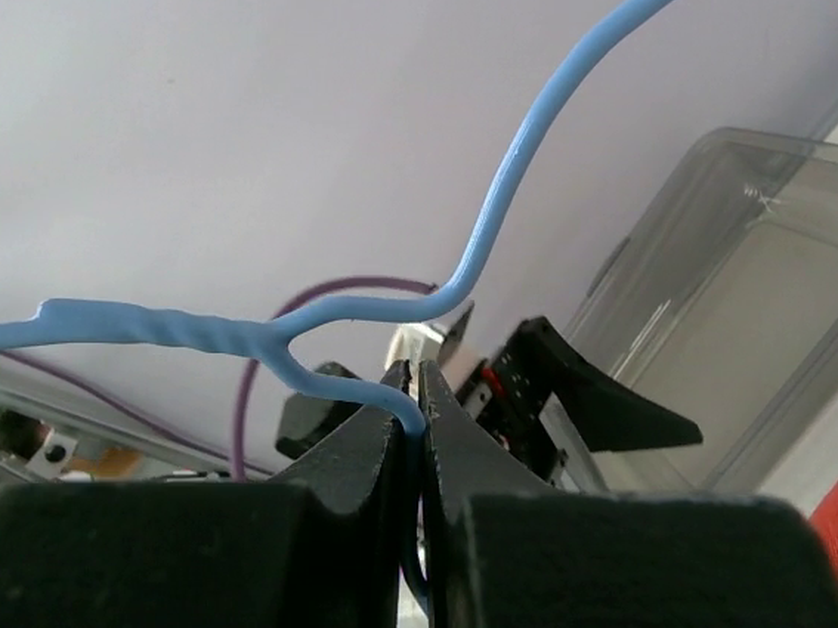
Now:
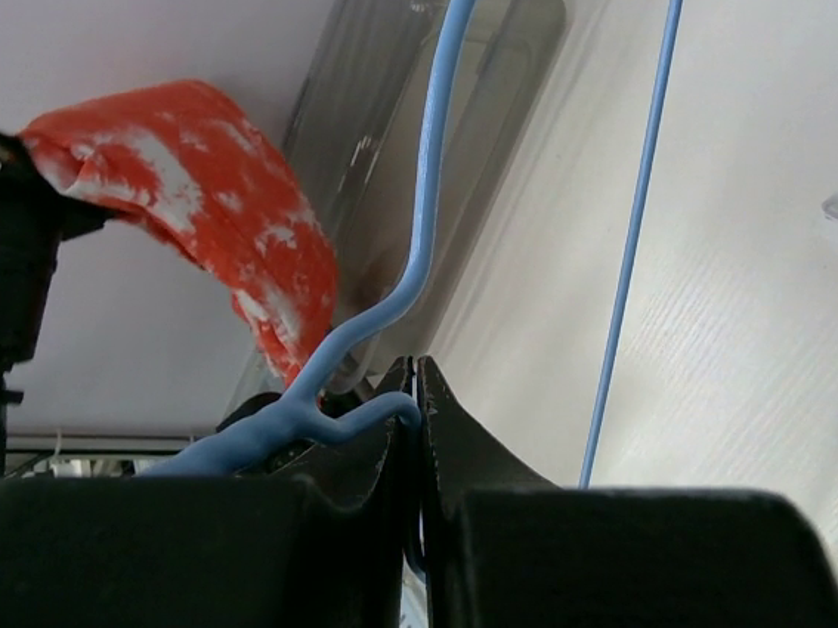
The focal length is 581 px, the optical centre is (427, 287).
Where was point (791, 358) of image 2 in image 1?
out of view
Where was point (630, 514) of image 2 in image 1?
on the gripper
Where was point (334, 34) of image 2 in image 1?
[662, 205]
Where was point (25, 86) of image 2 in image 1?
[407, 219]
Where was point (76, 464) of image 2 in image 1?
hidden
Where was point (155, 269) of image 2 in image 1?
hidden
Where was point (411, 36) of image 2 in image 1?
[735, 214]
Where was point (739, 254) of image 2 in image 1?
out of view
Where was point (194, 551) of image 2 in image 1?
on the gripper
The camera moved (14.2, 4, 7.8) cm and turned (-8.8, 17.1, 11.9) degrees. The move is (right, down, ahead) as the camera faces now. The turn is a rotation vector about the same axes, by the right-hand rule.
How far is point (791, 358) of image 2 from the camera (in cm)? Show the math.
Match in image 1: out of view, so can't triangulate
Estimated depth ≈ 33.3 cm
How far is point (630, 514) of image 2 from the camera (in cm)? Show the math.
Match in image 1: it moves with the camera, so can't triangulate
Estimated depth ≈ 3.3 cm
